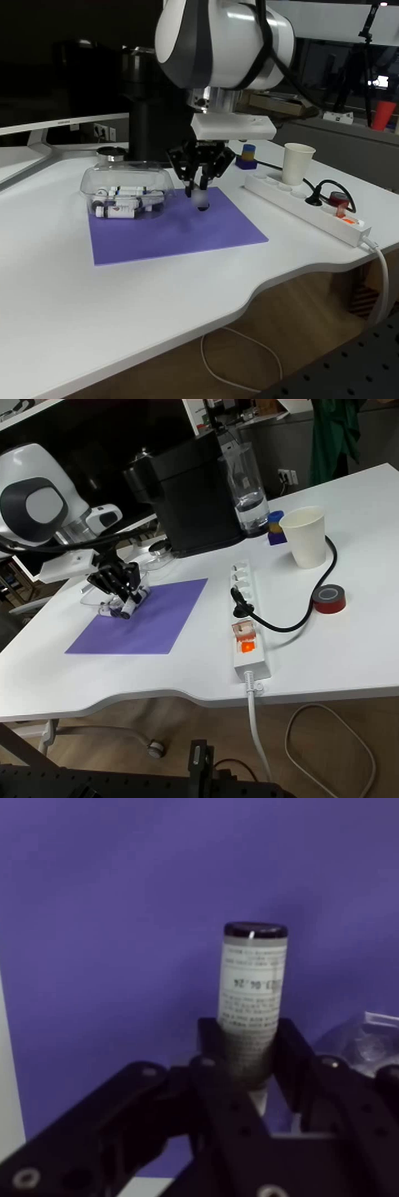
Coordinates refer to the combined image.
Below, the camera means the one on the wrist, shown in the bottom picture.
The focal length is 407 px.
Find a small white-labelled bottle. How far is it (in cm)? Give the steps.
Location: (254, 975)
Edge pixels: (216, 1014), (278, 1020)
Apparent size = sqrt((278 - 216)^2 + (1020 - 1014)^2) = 62 px
Physical size ≈ 2.3 cm
Depth = focal length * physical size / apparent size = 407 * 2.3 / 62 = 15.1 cm
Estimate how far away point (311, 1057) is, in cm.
13.5
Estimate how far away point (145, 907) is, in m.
0.20
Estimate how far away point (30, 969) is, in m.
0.21
